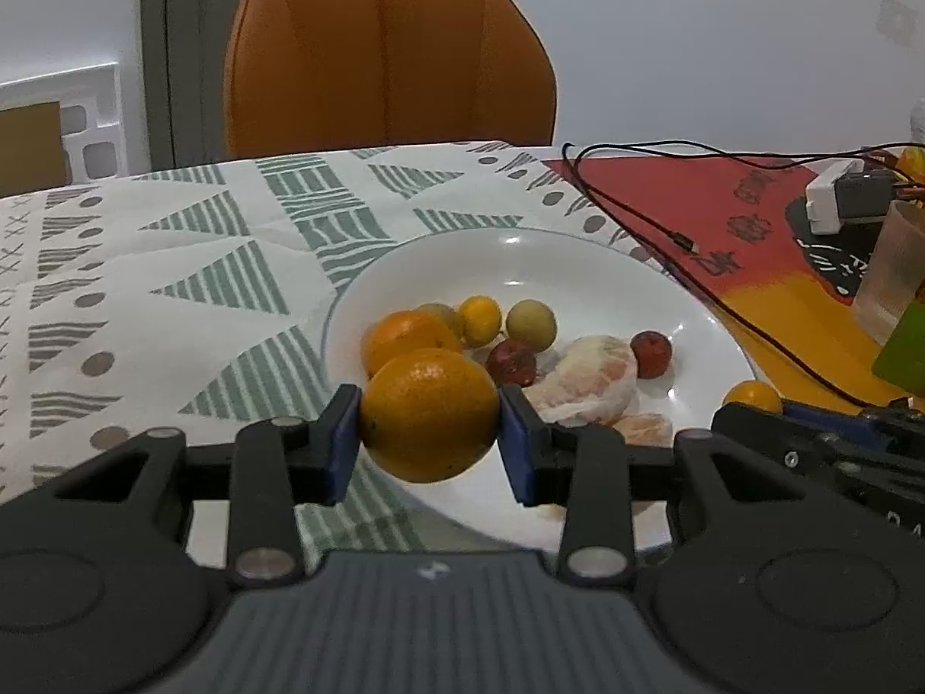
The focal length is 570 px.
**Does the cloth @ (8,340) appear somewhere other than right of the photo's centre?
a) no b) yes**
b

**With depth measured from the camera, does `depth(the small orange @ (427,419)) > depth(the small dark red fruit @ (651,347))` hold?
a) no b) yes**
a

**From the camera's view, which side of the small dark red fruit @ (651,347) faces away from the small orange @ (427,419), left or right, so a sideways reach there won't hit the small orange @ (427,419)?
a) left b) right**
b

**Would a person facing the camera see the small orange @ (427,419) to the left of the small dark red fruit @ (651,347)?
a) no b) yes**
a

